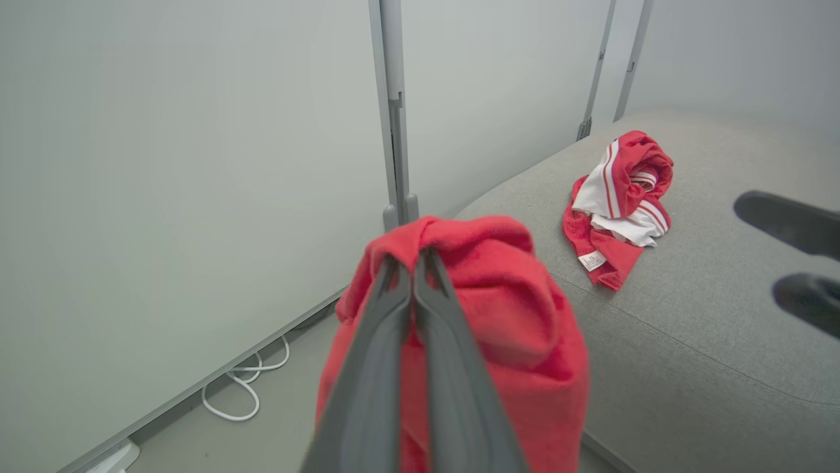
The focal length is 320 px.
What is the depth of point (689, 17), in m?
1.043
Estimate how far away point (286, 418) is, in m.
0.623
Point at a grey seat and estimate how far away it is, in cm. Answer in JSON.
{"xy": [716, 388], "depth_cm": 31.9}
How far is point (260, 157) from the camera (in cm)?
54.3
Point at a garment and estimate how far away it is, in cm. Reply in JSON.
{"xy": [617, 217], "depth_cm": 45.8}
